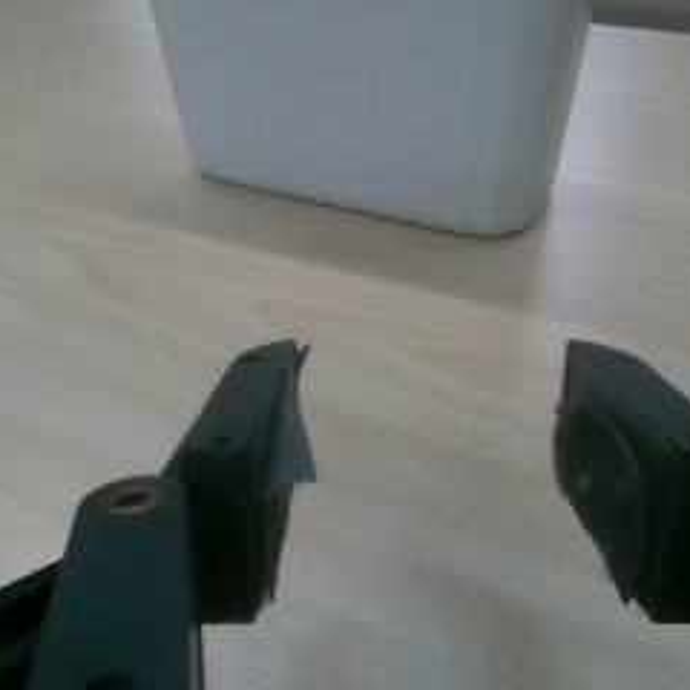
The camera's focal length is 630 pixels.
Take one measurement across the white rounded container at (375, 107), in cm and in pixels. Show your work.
Actual size: about 14.0 cm
Opposite edges: (182, 117), (567, 117)
Size in the image = 567 - 182 = 385 px
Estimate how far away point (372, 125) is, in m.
0.207
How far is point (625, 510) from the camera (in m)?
0.079
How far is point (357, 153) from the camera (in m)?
0.216
